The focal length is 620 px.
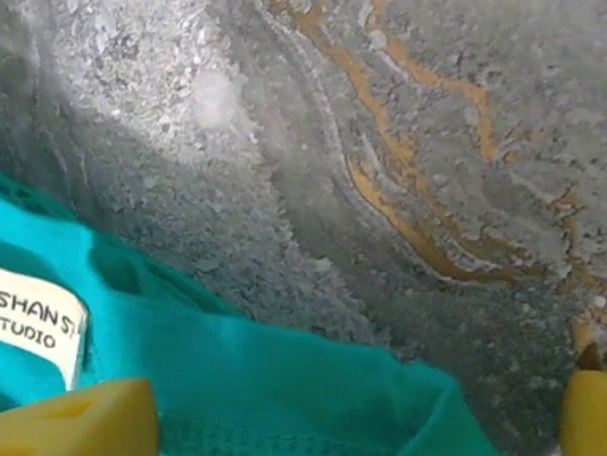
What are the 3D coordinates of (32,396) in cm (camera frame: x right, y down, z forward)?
(-5.8, 3.6, 14.1)

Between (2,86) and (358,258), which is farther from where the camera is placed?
(2,86)

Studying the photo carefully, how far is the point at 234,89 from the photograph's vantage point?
0.391 feet

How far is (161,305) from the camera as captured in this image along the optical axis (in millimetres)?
114

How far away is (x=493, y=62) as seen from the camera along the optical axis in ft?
0.29

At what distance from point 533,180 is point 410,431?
43 mm

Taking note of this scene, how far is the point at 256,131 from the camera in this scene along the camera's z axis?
118 millimetres

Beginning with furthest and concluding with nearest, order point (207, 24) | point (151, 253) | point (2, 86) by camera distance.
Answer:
point (2, 86) > point (151, 253) > point (207, 24)

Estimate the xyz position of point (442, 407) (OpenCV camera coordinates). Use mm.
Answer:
(20, 26, 91)

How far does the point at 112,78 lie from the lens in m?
0.14

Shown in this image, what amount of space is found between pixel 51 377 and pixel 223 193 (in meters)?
0.05

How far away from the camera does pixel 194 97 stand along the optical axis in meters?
0.13

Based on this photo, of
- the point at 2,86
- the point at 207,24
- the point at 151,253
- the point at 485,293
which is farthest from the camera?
the point at 2,86

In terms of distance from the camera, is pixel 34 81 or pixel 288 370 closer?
pixel 288 370

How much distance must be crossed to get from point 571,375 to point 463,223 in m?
0.03

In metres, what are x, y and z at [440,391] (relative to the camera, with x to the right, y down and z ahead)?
(0.021, 0.025, 0.095)

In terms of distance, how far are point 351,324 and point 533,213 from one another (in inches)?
1.58

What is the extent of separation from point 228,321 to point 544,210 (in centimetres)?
5.5

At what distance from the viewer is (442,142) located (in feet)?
0.32

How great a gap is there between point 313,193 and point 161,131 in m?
0.04

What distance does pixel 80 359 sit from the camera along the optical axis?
12.5cm

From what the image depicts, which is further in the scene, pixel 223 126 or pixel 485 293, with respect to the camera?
pixel 223 126

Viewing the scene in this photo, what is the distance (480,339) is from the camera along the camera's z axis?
10.0 centimetres
